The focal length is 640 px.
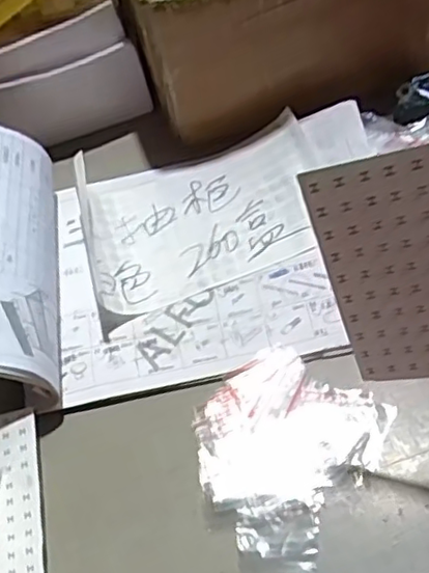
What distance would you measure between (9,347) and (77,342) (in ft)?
0.23

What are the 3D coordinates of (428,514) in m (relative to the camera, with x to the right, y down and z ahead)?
(0.134, 0.141, 0.369)

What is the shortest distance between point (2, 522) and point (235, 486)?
0.498 ft

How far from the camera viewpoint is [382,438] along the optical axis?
1.326ft

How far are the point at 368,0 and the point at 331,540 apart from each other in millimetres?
420

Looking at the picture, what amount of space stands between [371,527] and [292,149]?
1.076 feet

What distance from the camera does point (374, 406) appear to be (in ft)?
1.36

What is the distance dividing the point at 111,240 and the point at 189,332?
11.1cm

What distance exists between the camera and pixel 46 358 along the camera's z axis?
44.3 cm

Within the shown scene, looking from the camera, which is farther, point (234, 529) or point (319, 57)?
point (319, 57)

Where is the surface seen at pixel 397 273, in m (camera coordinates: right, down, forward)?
(0.091, -0.005, 0.318)

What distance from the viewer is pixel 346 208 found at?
0.31 metres

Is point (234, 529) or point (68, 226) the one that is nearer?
point (234, 529)

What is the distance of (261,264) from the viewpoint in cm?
51.7

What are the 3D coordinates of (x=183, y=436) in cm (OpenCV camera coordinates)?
(-2.1, 10.4, 43.0)

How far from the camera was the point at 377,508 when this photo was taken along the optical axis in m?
0.38

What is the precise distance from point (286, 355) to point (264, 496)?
0.10 meters

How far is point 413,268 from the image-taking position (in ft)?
1.03

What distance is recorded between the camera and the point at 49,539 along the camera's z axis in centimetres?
39.5

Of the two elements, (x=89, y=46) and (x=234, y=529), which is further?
(x=89, y=46)

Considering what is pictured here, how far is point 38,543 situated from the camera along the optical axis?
39.0 cm
